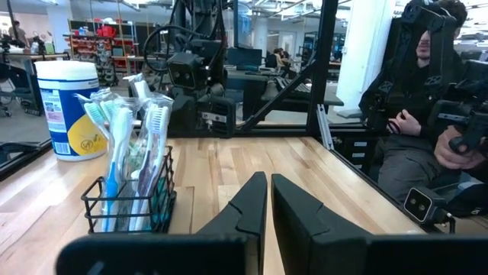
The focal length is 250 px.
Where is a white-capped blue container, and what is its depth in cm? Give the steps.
Position in the image: (66, 77)
Opposite edges: (64, 60), (83, 160)
Size in pixels = sqrt((83 - 64)^2 + (160 - 60)^2) = 102 px
Physical size: about 23.6 cm
Distance from the camera = focal length * physical size / size in pixels = 250 * 23.6 / 102 = 57.8 cm
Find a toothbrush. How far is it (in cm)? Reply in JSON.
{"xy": [123, 121], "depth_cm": 27.7}
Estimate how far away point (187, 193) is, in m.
0.51
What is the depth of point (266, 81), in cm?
132.8
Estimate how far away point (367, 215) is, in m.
0.47
